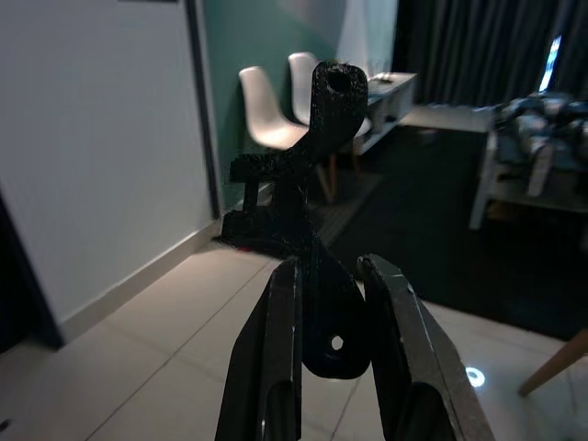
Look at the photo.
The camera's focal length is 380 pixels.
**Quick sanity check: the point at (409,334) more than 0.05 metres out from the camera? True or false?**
true

